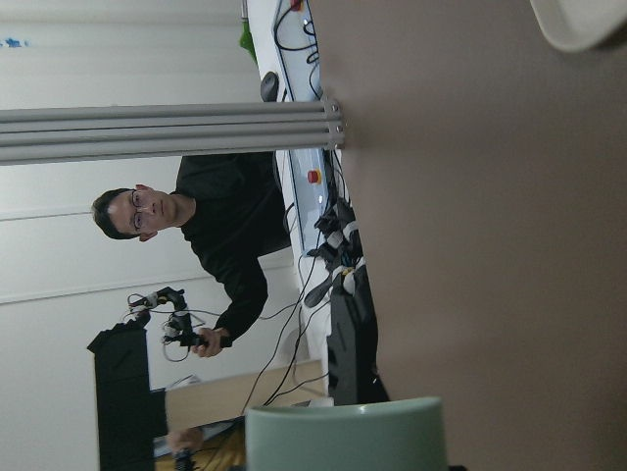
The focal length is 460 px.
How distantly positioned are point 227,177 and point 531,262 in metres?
1.444

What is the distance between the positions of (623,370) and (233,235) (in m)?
1.489

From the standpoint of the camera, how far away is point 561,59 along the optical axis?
31.7 centimetres

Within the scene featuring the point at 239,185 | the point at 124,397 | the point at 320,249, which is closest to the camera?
the point at 320,249

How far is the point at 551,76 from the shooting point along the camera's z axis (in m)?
0.328

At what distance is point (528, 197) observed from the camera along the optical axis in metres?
0.362

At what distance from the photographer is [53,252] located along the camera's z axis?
2403mm

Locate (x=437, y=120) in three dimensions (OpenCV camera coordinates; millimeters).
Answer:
(125, -119, 460)

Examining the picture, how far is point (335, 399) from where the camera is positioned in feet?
2.488

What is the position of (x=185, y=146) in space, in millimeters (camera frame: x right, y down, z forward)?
(-168, -119, 595)

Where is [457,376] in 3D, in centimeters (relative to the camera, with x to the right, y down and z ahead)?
(15.0, 14.5, 47.8)

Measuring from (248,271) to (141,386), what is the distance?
2.149ft

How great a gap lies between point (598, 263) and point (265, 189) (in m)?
1.479

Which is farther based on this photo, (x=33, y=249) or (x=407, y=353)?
(x=33, y=249)

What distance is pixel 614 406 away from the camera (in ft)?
1.019

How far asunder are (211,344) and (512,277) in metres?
1.113

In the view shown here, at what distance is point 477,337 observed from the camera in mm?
441

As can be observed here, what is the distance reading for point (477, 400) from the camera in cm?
45.1

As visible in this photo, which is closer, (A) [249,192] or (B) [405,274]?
(B) [405,274]

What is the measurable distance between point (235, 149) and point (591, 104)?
1.433 ft

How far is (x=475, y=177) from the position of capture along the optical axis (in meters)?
0.417

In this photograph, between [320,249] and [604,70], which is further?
[320,249]

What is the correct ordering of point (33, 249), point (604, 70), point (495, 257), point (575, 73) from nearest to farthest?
1. point (604, 70)
2. point (575, 73)
3. point (495, 257)
4. point (33, 249)
